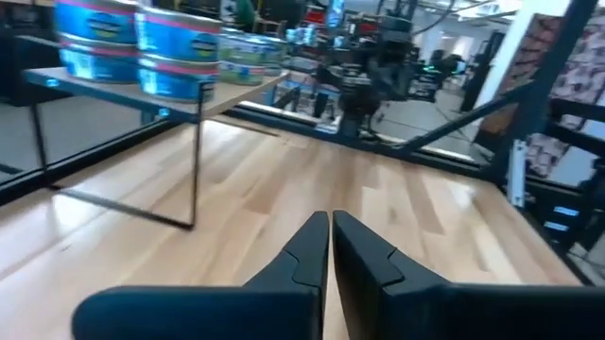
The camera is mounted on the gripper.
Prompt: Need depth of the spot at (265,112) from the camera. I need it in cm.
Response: 80.4cm

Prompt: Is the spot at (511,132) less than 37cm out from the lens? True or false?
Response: false

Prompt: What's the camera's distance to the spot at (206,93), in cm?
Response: 34.1cm

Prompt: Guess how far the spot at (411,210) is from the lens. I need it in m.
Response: 0.518m

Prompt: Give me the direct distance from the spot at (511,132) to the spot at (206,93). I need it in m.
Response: 0.694m

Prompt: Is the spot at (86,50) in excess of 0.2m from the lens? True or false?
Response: true

